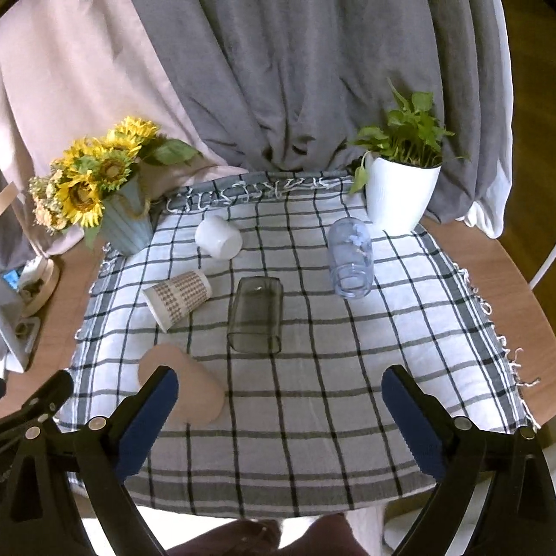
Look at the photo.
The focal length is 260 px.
Q1. To grasp the white cup @ (219, 237), what opening width is needed?
A1. About 86 mm.

Q2. Tell me how wide the patterned paper cup @ (177, 300) is.
A2. Looks like 58 mm.

Q3. need distance the green plant @ (402, 188) to the white cup @ (219, 237)
A3. Close to 316 mm.

